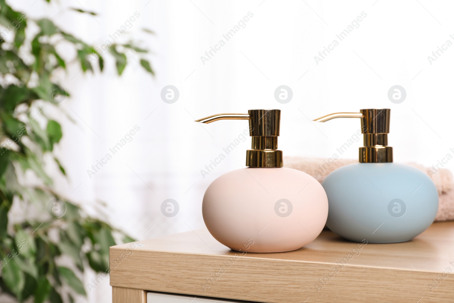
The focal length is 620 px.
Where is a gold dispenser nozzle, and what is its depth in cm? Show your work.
Location: (258, 135)
Opposite edges: (237, 114), (283, 165)
Size in the image = √((283 - 237)² + (165 - 114)²) = 69 px
True size ≈ 6.5 cm
Depth = focal length × true size / size in the image = 620 × 6.5 / 69 = 58.4 cm
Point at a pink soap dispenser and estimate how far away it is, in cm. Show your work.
Location: (264, 195)
Opposite edges: (245, 113), (276, 251)
Size in the image = √((276 - 245)² + (251 - 113)²) = 141 px
True size ≈ 12.8 cm
Depth = focal length × true size / size in the image = 620 × 12.8 / 141 = 56.3 cm
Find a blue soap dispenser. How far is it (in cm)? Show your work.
Location: (378, 189)
Opposite edges: (354, 113), (394, 242)
Size in the image = √((394 - 354)² + (242 - 113)²) = 135 px
True size ≈ 13.2 cm
Depth = focal length × true size / size in the image = 620 × 13.2 / 135 = 60.6 cm
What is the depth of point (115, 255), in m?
0.588
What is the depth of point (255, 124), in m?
0.590
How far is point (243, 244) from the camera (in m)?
0.558
